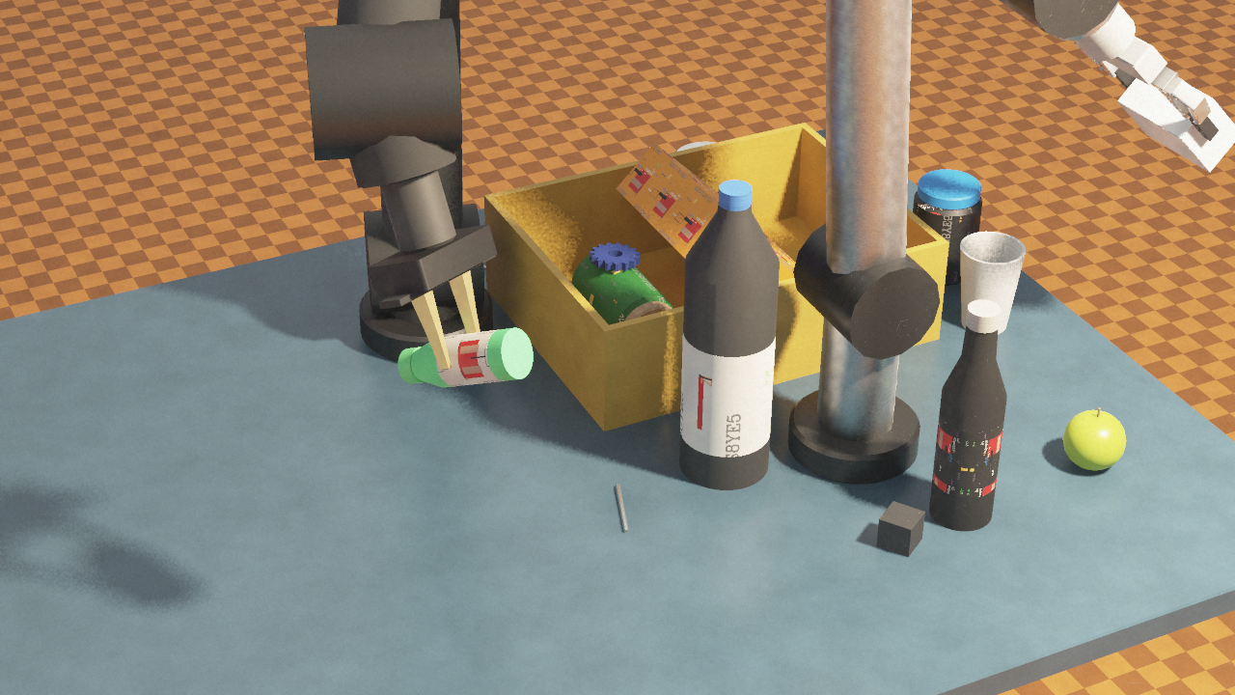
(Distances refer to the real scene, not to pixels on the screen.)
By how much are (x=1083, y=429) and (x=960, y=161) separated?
2.029 m

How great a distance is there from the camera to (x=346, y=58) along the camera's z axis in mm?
1726

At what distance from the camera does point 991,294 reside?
2.344 metres

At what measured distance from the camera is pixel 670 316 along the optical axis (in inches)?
86.09

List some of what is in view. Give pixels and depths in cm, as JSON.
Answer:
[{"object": "bottle", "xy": [970, 428], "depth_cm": 202.8}]

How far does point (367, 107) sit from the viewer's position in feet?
5.670

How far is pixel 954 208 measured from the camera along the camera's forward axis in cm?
240.7

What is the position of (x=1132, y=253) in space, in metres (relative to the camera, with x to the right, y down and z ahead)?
(0.898, -0.164, 3.848)

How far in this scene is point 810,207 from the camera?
2.549 metres

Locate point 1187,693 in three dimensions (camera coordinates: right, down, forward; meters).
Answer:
(0.749, 0.455, 2.901)

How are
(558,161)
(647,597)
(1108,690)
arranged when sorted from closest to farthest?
1. (647,597)
2. (1108,690)
3. (558,161)

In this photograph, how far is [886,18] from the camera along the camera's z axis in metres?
1.900

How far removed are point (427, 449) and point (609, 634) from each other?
13.11 inches

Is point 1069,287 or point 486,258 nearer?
point 486,258

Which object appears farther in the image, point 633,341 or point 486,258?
point 633,341

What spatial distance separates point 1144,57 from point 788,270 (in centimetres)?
45.6

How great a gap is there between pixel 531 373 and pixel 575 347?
8.9cm

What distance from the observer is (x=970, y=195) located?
94.78 inches
